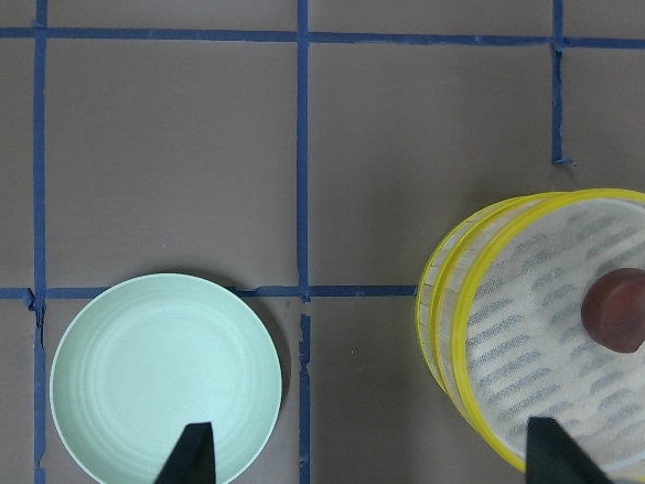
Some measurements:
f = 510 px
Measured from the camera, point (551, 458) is 13.0 centimeters away.
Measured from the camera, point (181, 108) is 48.7 centimeters away.
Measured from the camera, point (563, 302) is 40.4 centimeters away.
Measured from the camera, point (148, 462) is 46.8 centimeters away.
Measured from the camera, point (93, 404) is 46.6 centimeters away.
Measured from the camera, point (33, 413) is 47.3 centimeters away.
